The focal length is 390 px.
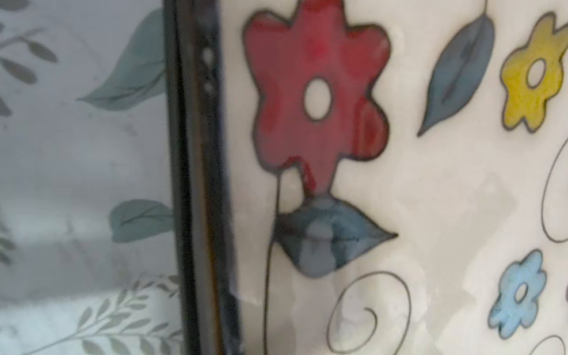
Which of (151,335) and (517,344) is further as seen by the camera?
(517,344)

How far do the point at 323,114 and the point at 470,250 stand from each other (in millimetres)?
76

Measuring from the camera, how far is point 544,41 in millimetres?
112

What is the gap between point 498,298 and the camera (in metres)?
0.138

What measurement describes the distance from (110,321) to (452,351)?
11.1cm

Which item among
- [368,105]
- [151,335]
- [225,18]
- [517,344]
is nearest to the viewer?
[225,18]

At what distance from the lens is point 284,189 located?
0.079 m

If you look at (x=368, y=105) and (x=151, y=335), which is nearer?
(x=368, y=105)

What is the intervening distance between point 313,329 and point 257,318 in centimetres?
1.9

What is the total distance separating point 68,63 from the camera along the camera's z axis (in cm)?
9.3

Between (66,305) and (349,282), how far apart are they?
0.074 m

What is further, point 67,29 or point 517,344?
point 517,344

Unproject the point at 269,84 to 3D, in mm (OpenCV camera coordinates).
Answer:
(-3, -16, 72)

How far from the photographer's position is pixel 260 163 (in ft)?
0.245

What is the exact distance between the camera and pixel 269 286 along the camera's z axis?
0.082 metres

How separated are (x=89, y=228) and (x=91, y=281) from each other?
1.4 cm

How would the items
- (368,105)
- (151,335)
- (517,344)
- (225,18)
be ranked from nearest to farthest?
(225,18)
(368,105)
(151,335)
(517,344)

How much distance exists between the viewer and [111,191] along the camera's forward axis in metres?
0.103

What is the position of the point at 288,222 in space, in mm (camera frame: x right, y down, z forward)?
(1, 9, 82)

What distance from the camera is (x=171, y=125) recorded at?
0.343 ft

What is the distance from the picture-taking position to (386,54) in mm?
87

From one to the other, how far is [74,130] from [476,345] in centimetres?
14.7

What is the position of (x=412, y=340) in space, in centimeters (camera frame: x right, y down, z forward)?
(4.1, 4.9, 11.9)
